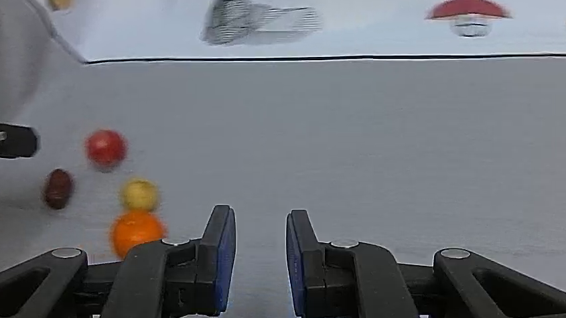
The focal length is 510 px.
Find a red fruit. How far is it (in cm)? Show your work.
Location: (104, 145)
Edges: (85, 149), (126, 149)
Apparent size = 126 - 85 = 41 px
Actual size ≈ 3.3 cm
Distance = focal length * actual size / apparent size = 510 * 3.3 / 41 = 41.0 cm
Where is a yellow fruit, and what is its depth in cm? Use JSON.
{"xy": [137, 193], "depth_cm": 34.4}
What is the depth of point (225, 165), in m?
0.379
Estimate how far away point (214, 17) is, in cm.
54.4
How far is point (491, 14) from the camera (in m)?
0.455
